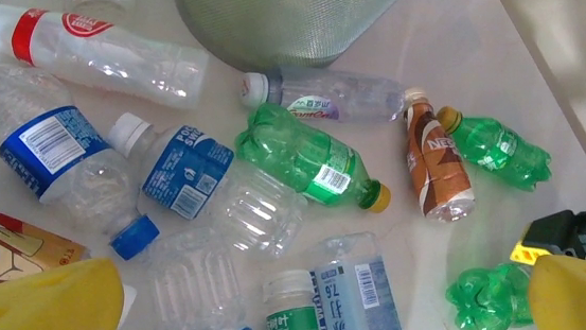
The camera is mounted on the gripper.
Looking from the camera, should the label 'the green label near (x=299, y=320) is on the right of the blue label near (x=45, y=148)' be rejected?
No
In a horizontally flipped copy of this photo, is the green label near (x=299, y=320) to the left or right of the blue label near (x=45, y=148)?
Left
